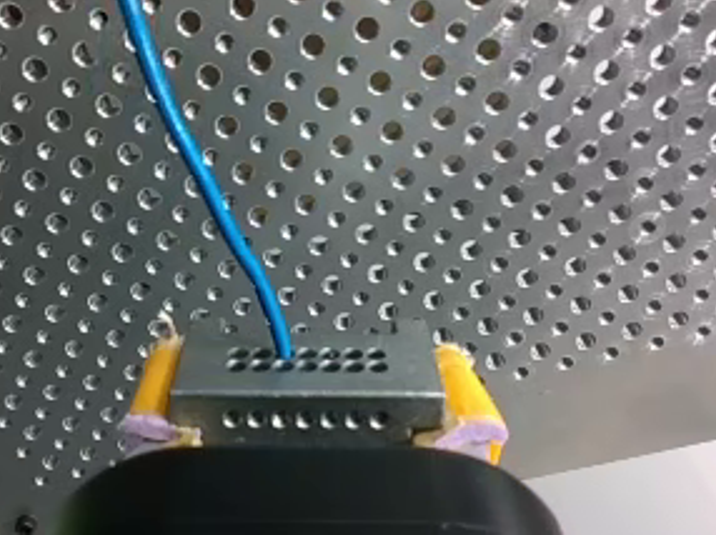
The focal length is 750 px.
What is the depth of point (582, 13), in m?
0.268
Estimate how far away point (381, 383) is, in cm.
11.2
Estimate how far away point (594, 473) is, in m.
0.379
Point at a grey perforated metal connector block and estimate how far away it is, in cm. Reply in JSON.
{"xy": [351, 393], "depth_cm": 11.0}
